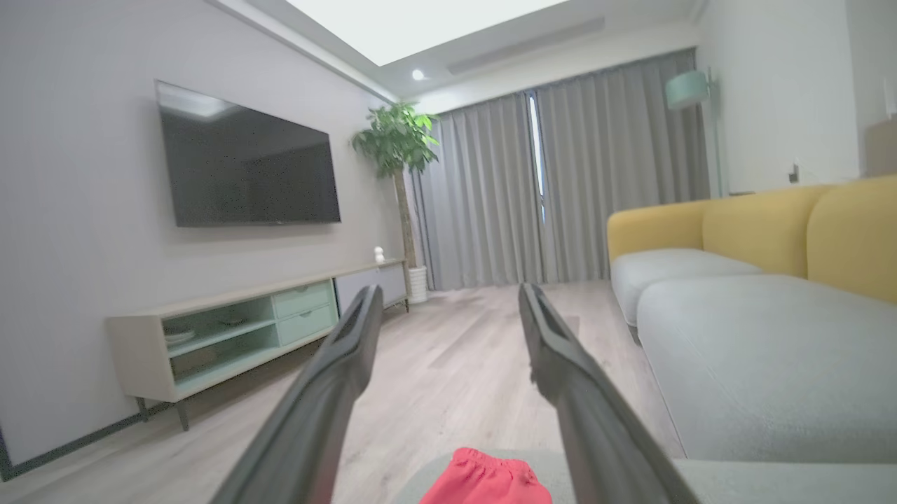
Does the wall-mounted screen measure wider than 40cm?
yep
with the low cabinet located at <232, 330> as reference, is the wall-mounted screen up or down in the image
up
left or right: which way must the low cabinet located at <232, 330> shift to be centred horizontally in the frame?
right
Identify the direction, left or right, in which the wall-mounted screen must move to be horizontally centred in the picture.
right
